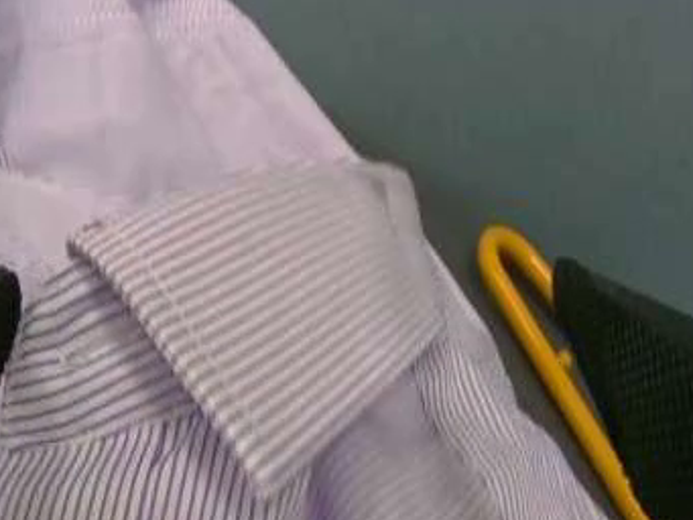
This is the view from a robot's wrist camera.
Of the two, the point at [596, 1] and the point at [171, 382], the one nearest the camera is the point at [171, 382].
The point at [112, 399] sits 12.1 centimetres from the camera.
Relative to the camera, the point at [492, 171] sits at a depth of 50.6 centimetres.
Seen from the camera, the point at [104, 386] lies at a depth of 12.1 centimetres.
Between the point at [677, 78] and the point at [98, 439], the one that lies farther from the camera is the point at [677, 78].
